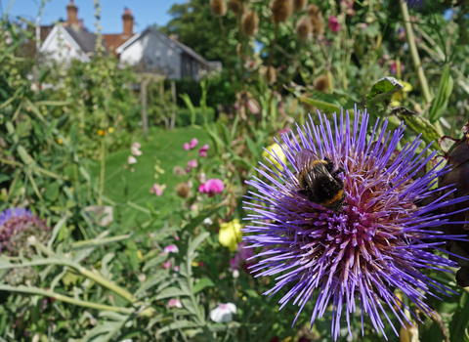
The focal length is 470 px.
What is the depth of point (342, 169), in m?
0.551
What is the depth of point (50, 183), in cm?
79.5
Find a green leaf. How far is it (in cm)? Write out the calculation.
Position in the image: (442, 95)
Edge pixels: (434, 121), (448, 65)
Span in pixels = sqrt((448 - 434)^2 + (121 - 65)^2) = 58 px
Real span ≈ 7.0 cm
Distance = focal length * real span / span in pixels = 470 * 7.0 / 58 = 56.7 cm
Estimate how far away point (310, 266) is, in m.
0.540
